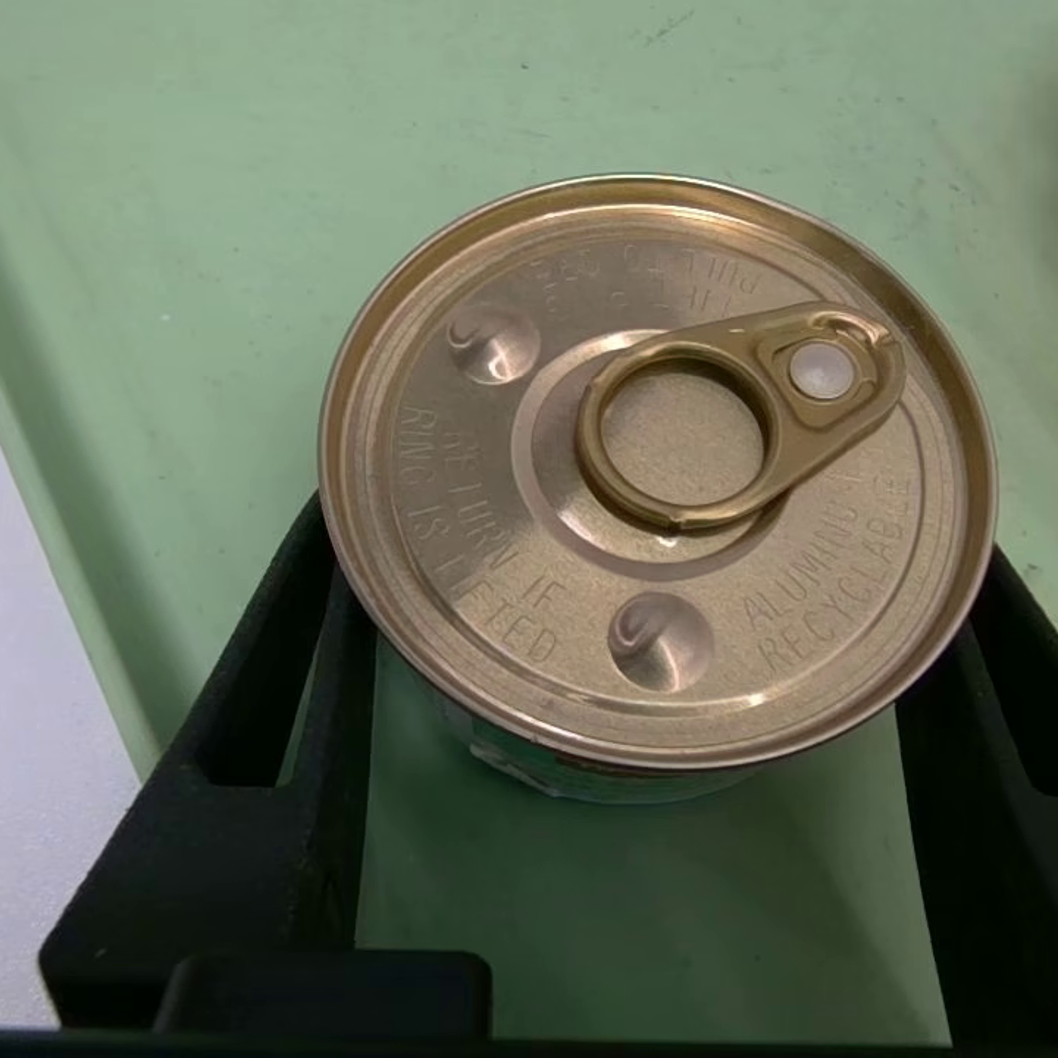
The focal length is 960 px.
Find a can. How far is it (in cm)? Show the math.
Position in the image: (656, 470)
Endpoints: (365, 604), (950, 339)
Size in pixels = √((950 − 365)² + (604 − 339)²) = 642 px
Actual size ≈ 6.7 cm
Distance = focal length × actual size / size in pixels = 960 × 6.7 / 642 = 10.0 cm
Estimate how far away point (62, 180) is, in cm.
14.6
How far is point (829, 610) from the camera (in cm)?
9.0
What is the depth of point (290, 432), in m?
0.133
